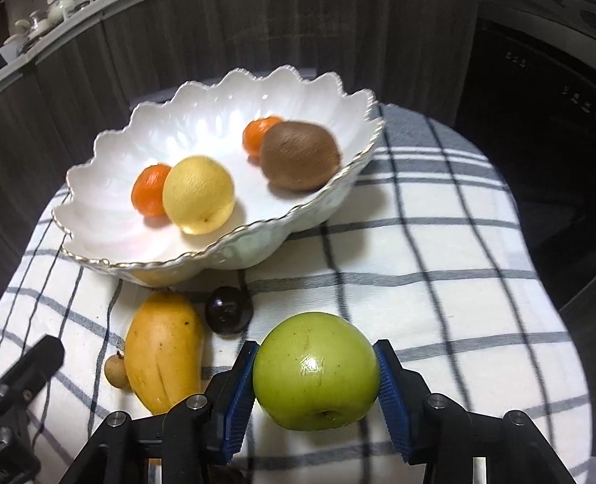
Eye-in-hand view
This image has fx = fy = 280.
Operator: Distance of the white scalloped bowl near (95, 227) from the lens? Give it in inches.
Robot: 7.8 in
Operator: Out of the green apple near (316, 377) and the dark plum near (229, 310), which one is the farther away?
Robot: The dark plum
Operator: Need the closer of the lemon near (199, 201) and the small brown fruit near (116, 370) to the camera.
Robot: The small brown fruit
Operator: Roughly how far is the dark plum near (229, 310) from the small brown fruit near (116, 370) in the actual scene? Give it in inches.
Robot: 3.3 in
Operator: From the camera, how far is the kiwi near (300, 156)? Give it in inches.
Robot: 7.8 in
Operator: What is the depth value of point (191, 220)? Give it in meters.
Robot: 0.183 m
